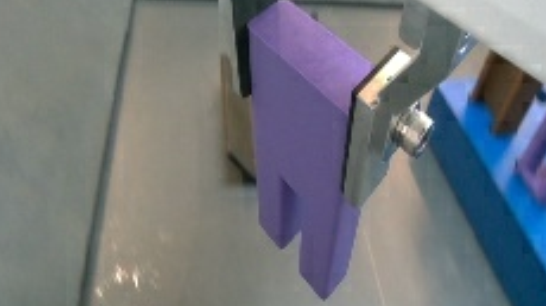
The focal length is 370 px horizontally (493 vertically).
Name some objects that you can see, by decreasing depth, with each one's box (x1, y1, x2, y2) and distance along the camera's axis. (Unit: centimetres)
brown wooden block: [221, 55, 256, 178]; 38.8 cm
brown wooden block: [470, 52, 541, 135]; 36.9 cm

